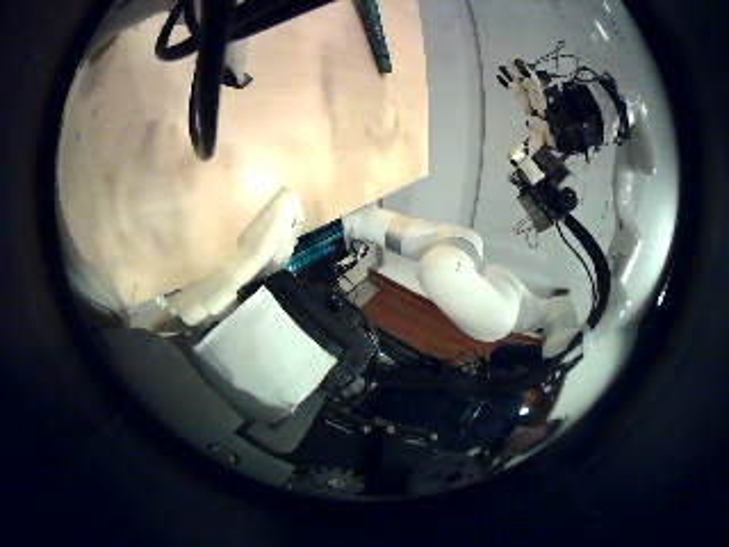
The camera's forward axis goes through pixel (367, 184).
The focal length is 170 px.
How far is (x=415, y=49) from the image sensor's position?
50.3 cm

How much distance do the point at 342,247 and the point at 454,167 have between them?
94.6cm

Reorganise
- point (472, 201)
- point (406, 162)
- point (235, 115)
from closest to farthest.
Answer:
point (235, 115)
point (406, 162)
point (472, 201)

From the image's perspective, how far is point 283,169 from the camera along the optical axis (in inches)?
10.62

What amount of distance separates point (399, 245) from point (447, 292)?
14.9 cm

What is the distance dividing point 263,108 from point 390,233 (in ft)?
1.13

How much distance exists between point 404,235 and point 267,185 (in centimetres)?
27.9

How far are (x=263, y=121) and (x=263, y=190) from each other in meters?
0.11

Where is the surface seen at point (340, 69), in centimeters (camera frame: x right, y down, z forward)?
(-5.5, -23.6, 31.0)

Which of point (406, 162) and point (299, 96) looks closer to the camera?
point (299, 96)

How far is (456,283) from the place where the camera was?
8.58 inches

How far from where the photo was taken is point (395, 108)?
0.46 metres

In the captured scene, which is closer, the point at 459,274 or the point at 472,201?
the point at 459,274

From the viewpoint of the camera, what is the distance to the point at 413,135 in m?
0.56

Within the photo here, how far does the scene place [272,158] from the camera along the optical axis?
0.25m

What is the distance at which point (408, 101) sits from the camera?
512 mm

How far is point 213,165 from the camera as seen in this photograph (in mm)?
187

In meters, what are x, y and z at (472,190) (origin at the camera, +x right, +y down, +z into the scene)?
(0.700, 0.038, 1.037)

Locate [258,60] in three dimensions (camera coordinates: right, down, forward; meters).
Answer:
(-0.167, -0.191, 0.199)

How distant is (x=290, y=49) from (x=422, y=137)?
519 millimetres

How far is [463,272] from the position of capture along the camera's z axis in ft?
0.73

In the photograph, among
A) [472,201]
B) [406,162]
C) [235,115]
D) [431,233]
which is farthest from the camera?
[472,201]

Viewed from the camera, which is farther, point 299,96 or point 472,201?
point 472,201
